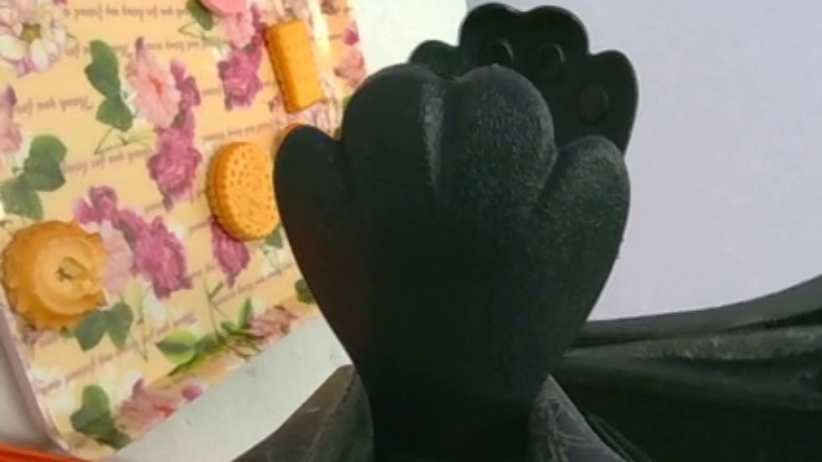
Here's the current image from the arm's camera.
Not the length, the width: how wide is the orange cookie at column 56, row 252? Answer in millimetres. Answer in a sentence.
To grasp the orange cookie at column 56, row 252, the gripper must open about 37mm.
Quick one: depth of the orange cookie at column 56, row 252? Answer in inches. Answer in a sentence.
The depth of the orange cookie at column 56, row 252 is 11.9in.
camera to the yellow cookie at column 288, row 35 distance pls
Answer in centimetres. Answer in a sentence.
Along the camera's viewing axis, the yellow cookie at column 288, row 35 is 45.0cm out.
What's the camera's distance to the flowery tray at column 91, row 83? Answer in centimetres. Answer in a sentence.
The estimated depth of the flowery tray at column 91, row 83 from the camera is 33.2cm.
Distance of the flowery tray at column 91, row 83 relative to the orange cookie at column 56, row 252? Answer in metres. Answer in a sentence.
The 3D distance between the orange cookie at column 56, row 252 and the flowery tray at column 91, row 83 comes to 0.075m.
